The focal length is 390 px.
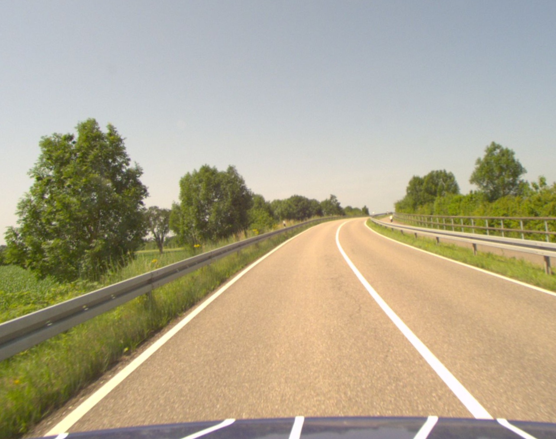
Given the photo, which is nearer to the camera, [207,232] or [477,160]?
[477,160]

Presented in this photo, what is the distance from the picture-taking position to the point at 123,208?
12455 millimetres

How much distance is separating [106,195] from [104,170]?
1.10m

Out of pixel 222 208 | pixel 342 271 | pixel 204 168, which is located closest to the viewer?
pixel 342 271

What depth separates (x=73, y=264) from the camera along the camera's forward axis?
1236cm

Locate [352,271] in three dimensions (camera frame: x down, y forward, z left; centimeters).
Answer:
(143, 1069, -207)

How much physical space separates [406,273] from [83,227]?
10.2 meters

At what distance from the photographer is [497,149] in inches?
906

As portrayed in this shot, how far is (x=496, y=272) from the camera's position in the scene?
937 cm

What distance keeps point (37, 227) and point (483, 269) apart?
13534 millimetres

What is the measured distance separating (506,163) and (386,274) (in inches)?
718

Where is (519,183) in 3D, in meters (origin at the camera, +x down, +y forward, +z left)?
(-2.17, 23.17, -14.70)

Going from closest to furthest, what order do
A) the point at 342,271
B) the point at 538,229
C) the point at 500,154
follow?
1. the point at 342,271
2. the point at 538,229
3. the point at 500,154

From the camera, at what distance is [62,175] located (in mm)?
11774

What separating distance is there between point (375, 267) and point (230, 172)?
19.3m

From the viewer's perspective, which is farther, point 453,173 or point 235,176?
point 453,173

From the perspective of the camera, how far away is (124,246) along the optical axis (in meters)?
14.1

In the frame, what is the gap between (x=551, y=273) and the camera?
27.2 feet

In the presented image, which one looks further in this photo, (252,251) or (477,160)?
(477,160)

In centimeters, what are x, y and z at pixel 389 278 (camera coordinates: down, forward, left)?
(143, 929, -269)

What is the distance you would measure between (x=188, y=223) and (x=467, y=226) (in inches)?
752

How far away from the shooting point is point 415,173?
171 feet

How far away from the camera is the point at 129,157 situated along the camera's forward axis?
573 inches
